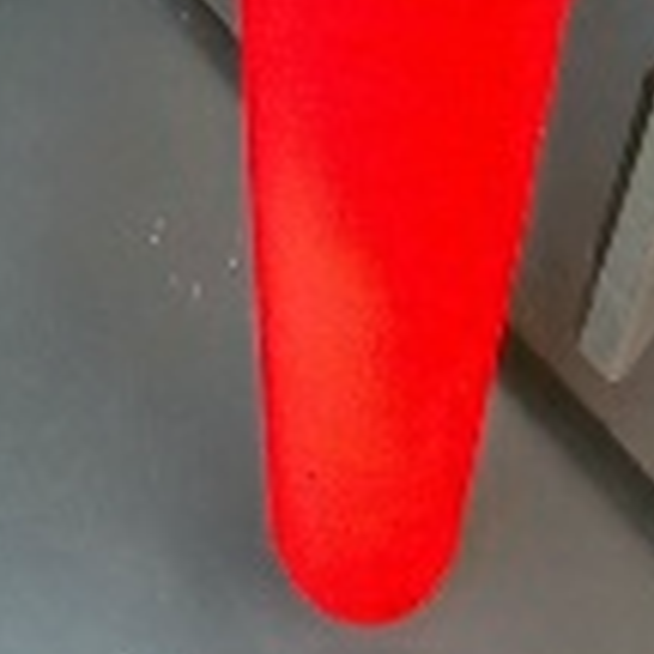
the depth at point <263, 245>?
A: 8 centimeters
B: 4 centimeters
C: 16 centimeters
C
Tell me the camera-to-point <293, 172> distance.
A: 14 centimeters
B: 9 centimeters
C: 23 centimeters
A
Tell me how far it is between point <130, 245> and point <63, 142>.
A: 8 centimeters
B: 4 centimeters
B
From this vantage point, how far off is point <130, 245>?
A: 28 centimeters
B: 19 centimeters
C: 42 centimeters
A
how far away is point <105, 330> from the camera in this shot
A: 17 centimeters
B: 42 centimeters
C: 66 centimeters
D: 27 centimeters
D
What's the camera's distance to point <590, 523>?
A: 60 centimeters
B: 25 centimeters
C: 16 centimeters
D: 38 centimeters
B
